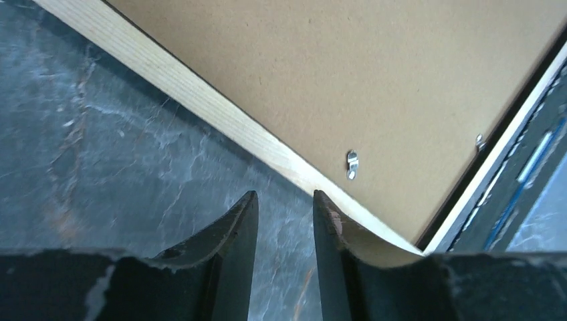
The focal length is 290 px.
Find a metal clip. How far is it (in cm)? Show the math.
Location: (351, 156)
Edges: (353, 150), (353, 179)
Size in pixels = 179 − 150 = 29 px
True size ≈ 2.2 cm
Distance = focal length × true size / size in pixels = 290 × 2.2 / 29 = 22.0 cm
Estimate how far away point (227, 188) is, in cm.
17.9
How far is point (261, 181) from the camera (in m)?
0.188
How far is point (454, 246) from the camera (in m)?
0.323
